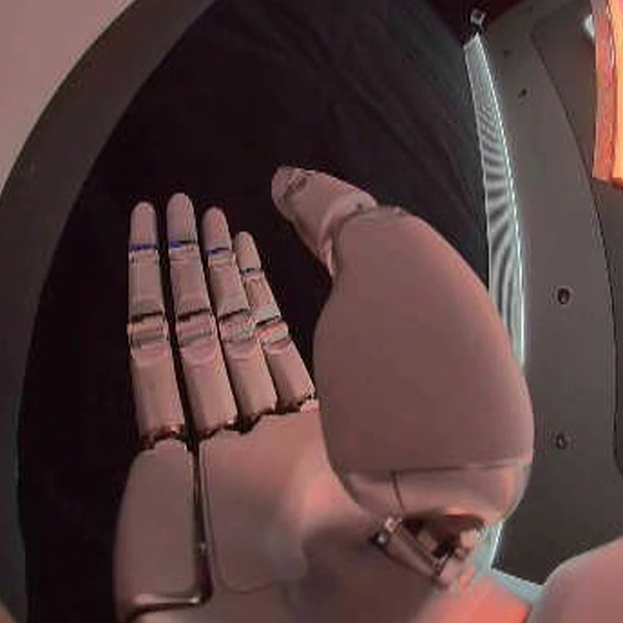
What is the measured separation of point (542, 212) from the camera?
96.2 centimetres

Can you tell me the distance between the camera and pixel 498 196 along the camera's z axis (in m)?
1.170

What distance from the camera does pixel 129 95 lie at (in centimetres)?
18.7

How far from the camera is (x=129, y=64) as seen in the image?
6.16 inches

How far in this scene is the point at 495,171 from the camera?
3.941 ft

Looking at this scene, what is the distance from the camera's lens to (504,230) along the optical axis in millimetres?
1131

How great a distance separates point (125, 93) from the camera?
0.587ft
